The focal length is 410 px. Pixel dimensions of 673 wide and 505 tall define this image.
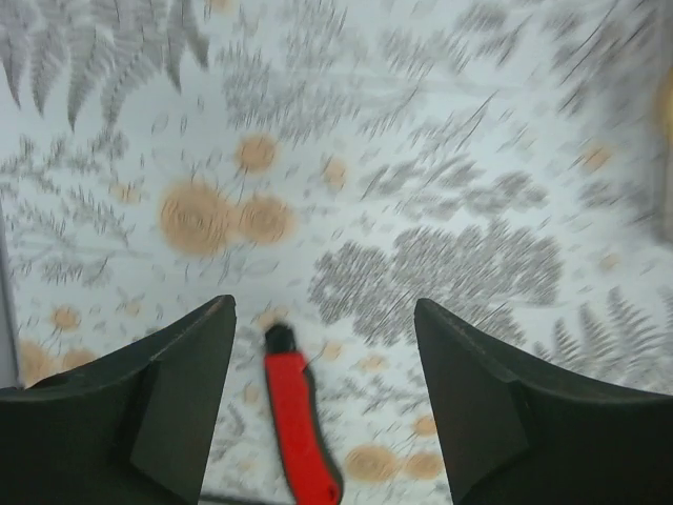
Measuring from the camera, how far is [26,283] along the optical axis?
0.868 feet

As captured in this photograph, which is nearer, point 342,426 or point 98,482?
point 98,482

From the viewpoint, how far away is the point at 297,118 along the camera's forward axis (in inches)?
8.81

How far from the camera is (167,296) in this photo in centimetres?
26.5

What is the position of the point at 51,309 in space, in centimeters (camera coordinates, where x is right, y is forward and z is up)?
(-18.4, 27.1, -3.5)

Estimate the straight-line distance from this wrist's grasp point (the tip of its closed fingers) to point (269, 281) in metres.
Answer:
0.115

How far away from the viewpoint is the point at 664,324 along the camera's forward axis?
26.1cm

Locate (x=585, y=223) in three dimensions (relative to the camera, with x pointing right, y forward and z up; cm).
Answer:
(15.1, 24.0, 1.9)

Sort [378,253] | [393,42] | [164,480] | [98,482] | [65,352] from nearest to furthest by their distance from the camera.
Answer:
[98,482] < [164,480] < [393,42] < [378,253] < [65,352]

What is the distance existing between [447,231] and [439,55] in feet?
0.315

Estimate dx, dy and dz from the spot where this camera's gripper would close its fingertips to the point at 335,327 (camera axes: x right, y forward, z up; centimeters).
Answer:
(0.6, 12.0, -2.8)

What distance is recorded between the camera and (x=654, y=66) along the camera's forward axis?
209 mm

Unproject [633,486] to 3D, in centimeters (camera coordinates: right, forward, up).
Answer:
(3.6, 4.9, -2.7)

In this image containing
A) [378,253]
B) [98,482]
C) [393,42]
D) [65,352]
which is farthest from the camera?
[65,352]

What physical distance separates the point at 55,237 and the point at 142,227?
0.187 feet

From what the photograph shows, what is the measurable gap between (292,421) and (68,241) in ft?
0.599

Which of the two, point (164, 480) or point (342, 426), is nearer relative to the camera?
point (164, 480)

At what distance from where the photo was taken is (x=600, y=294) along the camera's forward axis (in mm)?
255

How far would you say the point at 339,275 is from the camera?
0.255m

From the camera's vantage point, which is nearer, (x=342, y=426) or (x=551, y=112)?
(x=551, y=112)

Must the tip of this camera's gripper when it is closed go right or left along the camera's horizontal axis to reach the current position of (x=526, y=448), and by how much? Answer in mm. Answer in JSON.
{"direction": "right", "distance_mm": 34}

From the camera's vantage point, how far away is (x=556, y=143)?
22.4 cm

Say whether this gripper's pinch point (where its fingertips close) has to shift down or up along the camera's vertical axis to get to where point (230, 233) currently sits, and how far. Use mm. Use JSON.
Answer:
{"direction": "up", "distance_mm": 32}

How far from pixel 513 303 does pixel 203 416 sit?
0.210 metres

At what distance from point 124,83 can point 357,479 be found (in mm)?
311

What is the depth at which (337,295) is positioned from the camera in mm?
260

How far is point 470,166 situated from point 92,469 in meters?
0.220
